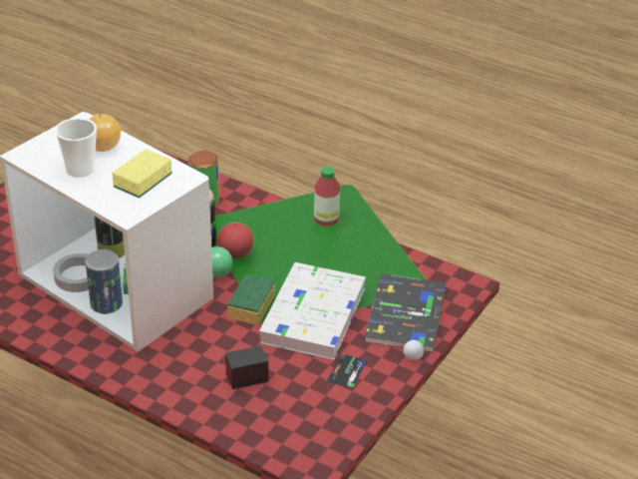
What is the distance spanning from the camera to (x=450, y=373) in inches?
140.38

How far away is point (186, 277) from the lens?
262.2 centimetres

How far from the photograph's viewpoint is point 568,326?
3.727m

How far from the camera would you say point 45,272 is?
2763 millimetres

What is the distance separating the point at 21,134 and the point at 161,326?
2.023 metres

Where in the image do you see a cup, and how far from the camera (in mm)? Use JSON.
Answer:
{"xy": [77, 146], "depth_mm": 2479}

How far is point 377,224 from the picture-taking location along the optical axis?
9.641 ft

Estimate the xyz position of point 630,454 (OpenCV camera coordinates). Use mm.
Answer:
(795, 548, 3344)

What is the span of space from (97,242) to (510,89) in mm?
2335

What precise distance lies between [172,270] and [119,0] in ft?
9.429

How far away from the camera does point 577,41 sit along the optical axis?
16.493 ft

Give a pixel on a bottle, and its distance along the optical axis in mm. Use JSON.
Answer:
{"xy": [327, 199], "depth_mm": 2880}

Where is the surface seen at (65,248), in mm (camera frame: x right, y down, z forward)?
(-548, 20, 2828)

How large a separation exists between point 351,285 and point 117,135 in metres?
0.570

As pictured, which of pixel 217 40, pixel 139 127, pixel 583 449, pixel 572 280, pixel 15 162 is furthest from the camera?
pixel 217 40

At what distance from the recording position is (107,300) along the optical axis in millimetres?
2637

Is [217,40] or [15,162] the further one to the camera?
[217,40]

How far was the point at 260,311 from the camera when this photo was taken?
104.52 inches

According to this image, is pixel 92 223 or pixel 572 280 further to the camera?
pixel 572 280
